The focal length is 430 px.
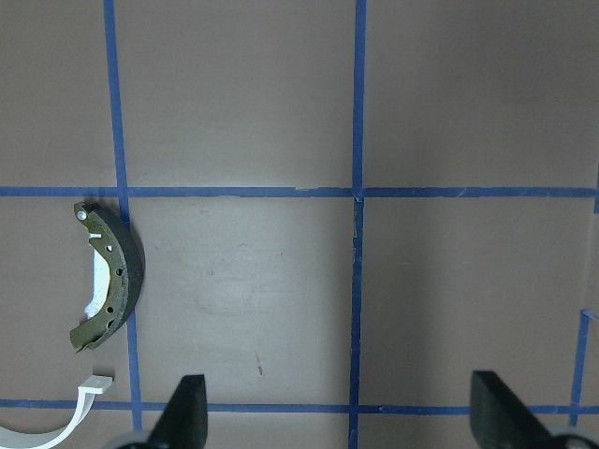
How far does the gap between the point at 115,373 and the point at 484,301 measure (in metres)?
0.404

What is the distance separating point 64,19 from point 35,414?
425mm

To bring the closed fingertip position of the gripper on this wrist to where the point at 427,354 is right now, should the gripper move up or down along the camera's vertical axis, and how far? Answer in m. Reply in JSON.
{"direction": "down", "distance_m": 0.081}

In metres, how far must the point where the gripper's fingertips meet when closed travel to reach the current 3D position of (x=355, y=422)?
0.360

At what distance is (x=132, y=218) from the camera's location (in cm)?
44.7

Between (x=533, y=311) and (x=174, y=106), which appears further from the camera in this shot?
(x=533, y=311)

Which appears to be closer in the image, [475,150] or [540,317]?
[475,150]

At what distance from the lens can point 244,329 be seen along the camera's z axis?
464 mm

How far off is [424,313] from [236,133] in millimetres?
269

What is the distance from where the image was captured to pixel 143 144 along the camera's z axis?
0.434m

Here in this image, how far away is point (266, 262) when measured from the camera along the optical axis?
45.1 centimetres

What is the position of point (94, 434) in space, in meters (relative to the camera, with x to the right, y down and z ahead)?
(-0.235, 0.236, 0.489)

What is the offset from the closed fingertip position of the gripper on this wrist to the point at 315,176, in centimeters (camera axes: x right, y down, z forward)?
(0.2, -10.8, 27.5)

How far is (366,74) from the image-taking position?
1.371 ft

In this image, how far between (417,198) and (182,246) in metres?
0.245

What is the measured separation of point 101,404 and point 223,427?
0.138m

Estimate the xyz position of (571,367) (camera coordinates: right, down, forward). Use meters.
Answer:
(0.289, 0.151, 0.464)

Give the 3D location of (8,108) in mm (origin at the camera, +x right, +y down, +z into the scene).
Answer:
(-292, -117, 431)

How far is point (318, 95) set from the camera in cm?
42.2

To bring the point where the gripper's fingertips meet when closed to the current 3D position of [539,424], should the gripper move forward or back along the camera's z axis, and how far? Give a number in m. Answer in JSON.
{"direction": "back", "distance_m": 0.048}

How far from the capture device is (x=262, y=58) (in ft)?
1.370

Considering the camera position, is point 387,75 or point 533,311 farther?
point 533,311

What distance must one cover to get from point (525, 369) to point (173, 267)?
0.391 m

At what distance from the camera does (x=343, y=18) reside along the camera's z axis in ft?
1.345

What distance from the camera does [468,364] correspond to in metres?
0.466
